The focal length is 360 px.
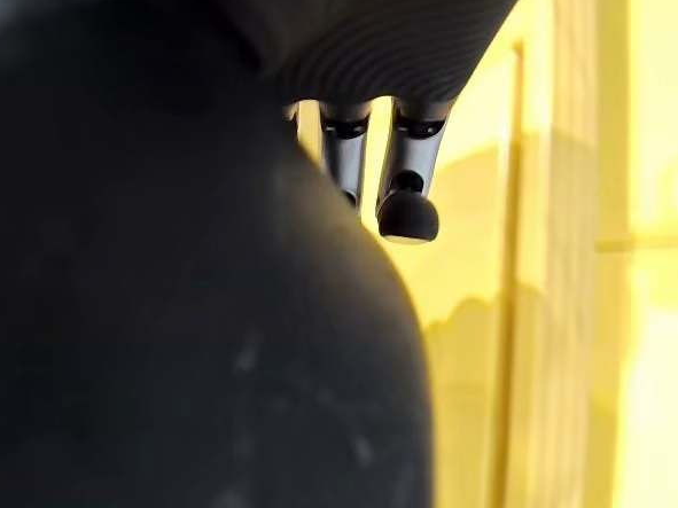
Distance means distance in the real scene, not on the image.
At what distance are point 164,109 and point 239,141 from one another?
14 mm

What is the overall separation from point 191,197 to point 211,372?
0.098ft

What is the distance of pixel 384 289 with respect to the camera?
0.066 meters

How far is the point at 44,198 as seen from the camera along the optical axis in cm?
4.3

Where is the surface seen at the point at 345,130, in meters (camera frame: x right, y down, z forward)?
(0.002, -0.039, 0.115)

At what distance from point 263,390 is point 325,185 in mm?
39

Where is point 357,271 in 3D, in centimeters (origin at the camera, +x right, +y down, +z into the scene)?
(0.3, 0.3, 6.2)

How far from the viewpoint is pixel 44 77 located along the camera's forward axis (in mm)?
38

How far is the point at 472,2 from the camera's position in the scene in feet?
0.258

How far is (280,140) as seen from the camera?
0.242 ft

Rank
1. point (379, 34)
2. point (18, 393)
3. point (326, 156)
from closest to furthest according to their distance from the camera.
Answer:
point (18, 393) → point (379, 34) → point (326, 156)

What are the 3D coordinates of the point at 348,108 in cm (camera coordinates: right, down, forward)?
(0.2, -4.1, 10.6)

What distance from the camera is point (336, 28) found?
0.077 metres

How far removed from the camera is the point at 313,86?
0.283 feet

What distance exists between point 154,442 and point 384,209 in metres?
0.091

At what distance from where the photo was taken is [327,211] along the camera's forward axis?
65mm

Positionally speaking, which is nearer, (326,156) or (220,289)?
(220,289)

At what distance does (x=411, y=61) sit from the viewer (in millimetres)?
85

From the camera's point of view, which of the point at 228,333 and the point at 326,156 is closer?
the point at 228,333

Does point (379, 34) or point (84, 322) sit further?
point (379, 34)

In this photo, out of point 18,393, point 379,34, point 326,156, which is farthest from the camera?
point 326,156
